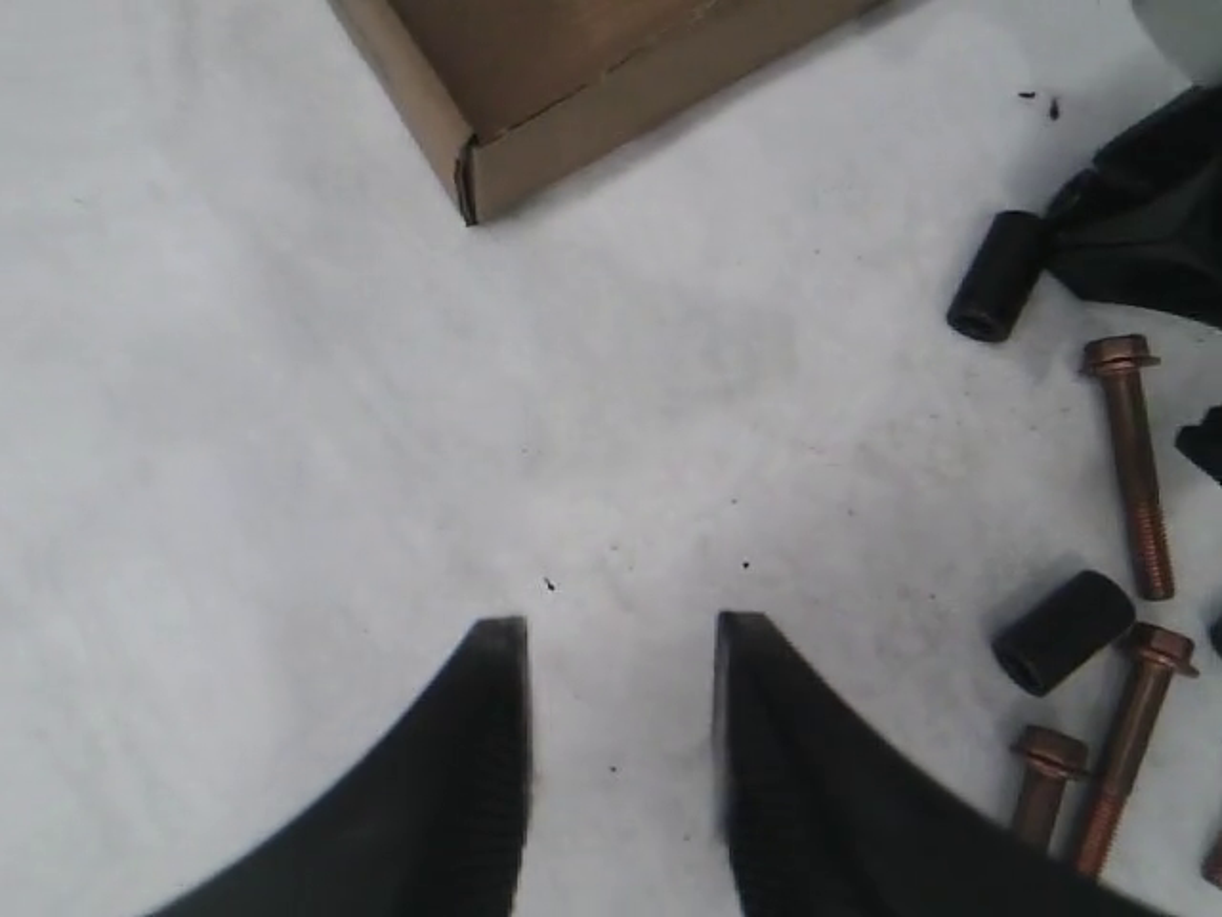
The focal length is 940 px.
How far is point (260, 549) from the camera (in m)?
0.239
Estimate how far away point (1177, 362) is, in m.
0.281
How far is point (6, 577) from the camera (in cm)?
23.2
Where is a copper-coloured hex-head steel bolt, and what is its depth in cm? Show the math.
Position in the image: (1117, 362)
Endpoints: (1119, 338), (1139, 593)
Apparent size = √((1139 - 1119)² + (593 - 338)²) = 256 px
True size ≈ 7.0 cm
Depth = focal length × true size / apparent size = 940 × 7.0 / 256 = 25.7 cm
